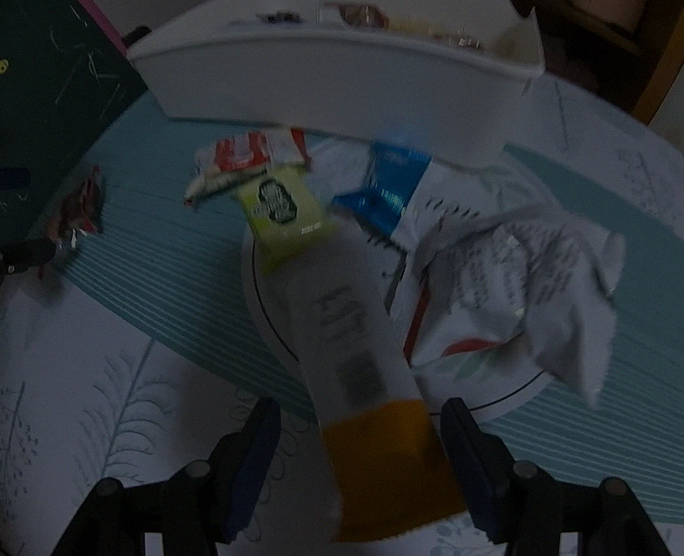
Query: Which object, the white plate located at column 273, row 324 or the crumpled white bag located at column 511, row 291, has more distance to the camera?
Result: The white plate
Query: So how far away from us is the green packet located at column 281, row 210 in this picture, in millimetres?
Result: 174 mm
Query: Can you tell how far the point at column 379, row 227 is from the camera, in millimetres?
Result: 165 mm
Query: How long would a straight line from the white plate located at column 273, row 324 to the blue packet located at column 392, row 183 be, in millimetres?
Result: 94 mm
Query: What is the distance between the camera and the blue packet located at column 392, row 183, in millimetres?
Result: 168 mm
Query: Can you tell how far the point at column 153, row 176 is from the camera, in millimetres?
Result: 226 mm
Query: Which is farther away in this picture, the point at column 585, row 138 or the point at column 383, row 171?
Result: The point at column 585, row 138
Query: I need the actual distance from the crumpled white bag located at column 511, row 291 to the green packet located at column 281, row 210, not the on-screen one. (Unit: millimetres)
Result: 122 mm
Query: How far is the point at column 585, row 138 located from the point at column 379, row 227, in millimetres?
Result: 238 mm
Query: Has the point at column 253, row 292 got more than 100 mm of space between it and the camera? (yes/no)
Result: Yes
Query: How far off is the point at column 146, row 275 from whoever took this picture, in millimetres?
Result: 182 mm
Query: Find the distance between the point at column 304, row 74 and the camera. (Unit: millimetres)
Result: 177 mm
